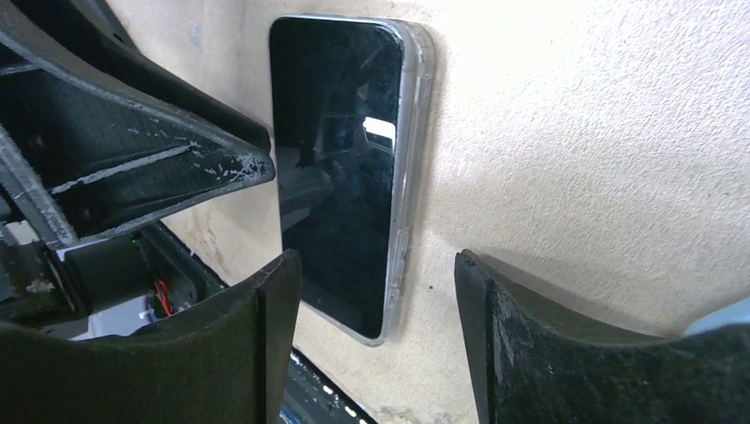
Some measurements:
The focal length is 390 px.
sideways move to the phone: Left 1.0 centimetres.
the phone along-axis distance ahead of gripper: 5.6 centimetres.
